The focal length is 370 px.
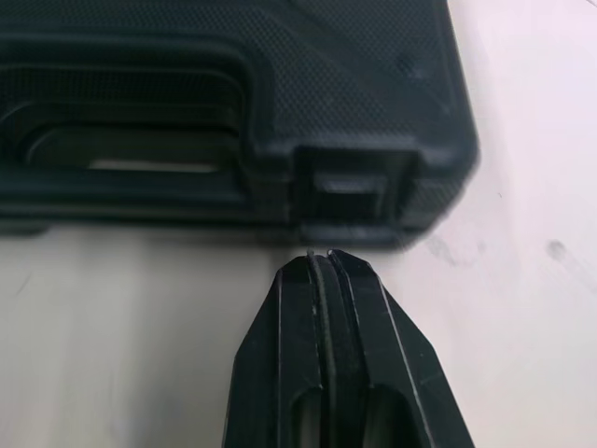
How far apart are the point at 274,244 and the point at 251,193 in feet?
0.077

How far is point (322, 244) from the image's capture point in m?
0.095

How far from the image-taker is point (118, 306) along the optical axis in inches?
3.99

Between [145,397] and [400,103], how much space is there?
9.6 cm

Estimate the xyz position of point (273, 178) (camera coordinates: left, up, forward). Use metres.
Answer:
(0.005, 0.010, 0.076)

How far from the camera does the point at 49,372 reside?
0.320ft

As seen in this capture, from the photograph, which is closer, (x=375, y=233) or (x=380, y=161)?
(x=380, y=161)

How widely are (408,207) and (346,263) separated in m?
0.025

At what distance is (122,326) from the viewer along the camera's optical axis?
3.95 inches

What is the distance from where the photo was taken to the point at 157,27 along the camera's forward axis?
76 millimetres

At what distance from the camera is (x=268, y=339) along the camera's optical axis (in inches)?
2.42

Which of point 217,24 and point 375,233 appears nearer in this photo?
point 217,24

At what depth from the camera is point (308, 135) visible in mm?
71

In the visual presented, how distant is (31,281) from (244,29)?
0.090 meters

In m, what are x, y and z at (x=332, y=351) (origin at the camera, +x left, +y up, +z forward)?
(-0.006, -0.020, 0.059)

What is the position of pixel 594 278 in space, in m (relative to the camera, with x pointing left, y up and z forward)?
(-0.093, -0.017, 0.112)

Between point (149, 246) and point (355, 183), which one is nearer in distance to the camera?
point (355, 183)

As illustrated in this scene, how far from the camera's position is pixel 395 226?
0.097 metres

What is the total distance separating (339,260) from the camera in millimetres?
74

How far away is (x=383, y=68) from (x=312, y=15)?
0.066 feet
